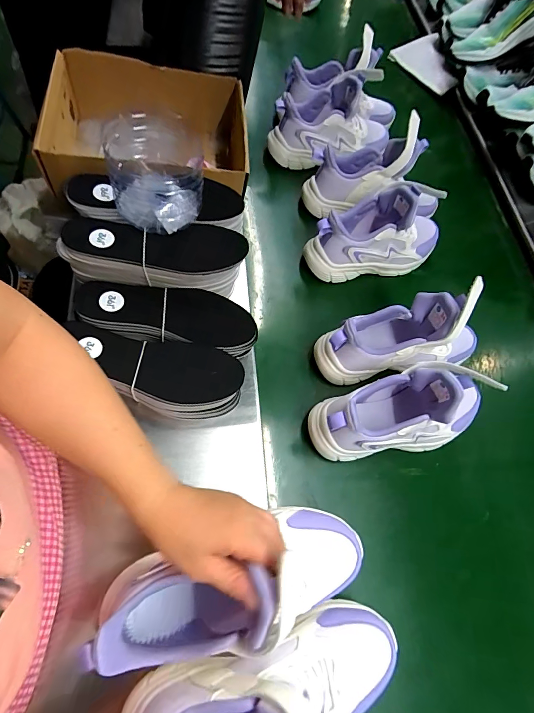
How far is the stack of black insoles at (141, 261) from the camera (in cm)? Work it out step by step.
Opposite edges: (57, 241), (242, 263)
True size parallel to the image plane ~ 22.9 cm
Apparent size = sqrt((242 - 57)**2 + (263 - 241)**2) = 186 px
Focal length ~ 360 px
Distance = focal length * true size / apparent size = 360 * 22.9 / 186 = 44.3 cm
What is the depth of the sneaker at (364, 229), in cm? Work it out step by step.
Opposite edges: (312, 274), (433, 220)
True size parallel to the image plane ~ 21.0 cm
Apparent size = sqrt((433 - 312)**2 + (274 - 220)**2) = 133 px
Distance = focal length * true size / apparent size = 360 * 21.0 / 133 = 56.8 cm
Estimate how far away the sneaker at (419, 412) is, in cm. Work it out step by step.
Opposite edges: (319, 455), (507, 387)
True size parallel to the image plane ~ 25.0 cm
Apparent size = sqrt((507 - 319)**2 + (455 - 387)**2) = 200 px
Distance = focal length * true size / apparent size = 360 * 25.0 / 200 = 45.0 cm
